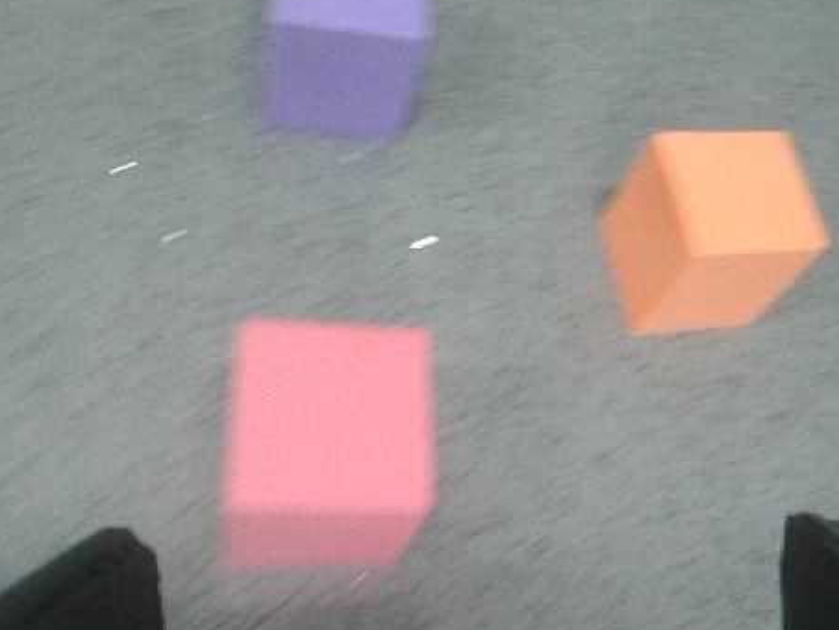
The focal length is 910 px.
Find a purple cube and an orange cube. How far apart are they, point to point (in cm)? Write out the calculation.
Purple cube: pixel (350, 32), depth ≈ 35.6 cm
Orange cube: pixel (713, 226), depth ≈ 35.4 cm
Difference in the image plane ≈ 16.1 cm
Depth difference = 35.6 - 35.4 = 0.2 cm
Total distance = sqrt(difference in the image plane^2 + depth difference^2) = sqrt(16.1^2 + 0.2^2) = 16.1 cm
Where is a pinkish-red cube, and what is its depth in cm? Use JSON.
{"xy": [330, 445], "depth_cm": 27.3}
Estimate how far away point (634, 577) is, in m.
0.344
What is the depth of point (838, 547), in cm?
9.2
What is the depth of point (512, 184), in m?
0.418
